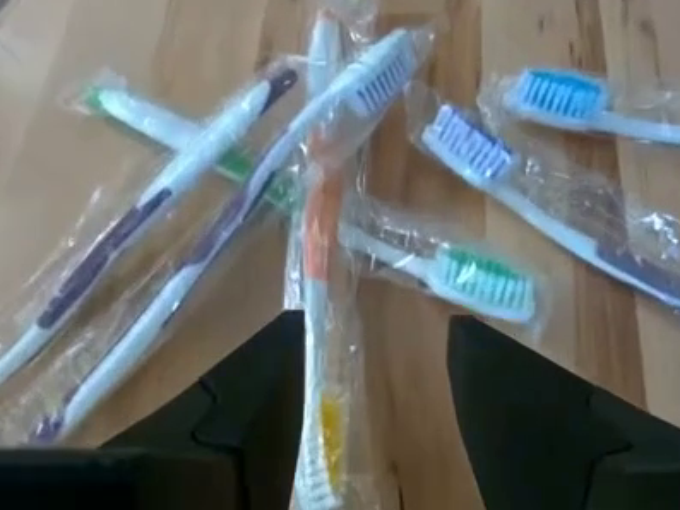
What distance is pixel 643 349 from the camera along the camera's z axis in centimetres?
16.2

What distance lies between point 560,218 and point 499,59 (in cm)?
7.0

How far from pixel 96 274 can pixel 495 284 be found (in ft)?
0.426

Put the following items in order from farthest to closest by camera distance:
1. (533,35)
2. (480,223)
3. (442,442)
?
(533,35)
(480,223)
(442,442)

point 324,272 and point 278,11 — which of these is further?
point 278,11

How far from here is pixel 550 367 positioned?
8.2cm

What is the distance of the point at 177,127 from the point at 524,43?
0.440ft

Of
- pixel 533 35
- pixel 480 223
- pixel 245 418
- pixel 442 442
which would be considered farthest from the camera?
pixel 533 35

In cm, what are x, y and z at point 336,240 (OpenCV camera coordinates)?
(-0.1, -0.5, 18.4)

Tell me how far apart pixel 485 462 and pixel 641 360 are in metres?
0.098

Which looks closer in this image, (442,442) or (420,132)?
(442,442)

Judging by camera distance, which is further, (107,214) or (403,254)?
(107,214)

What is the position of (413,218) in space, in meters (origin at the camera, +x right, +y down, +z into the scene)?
(0.024, -0.012, 0.184)

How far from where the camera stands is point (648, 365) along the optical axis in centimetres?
16.0

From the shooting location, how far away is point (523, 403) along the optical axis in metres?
0.073

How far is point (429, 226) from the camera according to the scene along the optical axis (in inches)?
7.16

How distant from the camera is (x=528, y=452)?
0.238 ft

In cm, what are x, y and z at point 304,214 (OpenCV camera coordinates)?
(-1.2, -1.3, 18.5)

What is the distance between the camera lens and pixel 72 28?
0.235 meters

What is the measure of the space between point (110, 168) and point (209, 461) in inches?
6.91

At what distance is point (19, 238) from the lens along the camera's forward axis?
0.196 meters

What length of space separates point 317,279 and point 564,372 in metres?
0.103

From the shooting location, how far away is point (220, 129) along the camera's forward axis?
0.193 metres
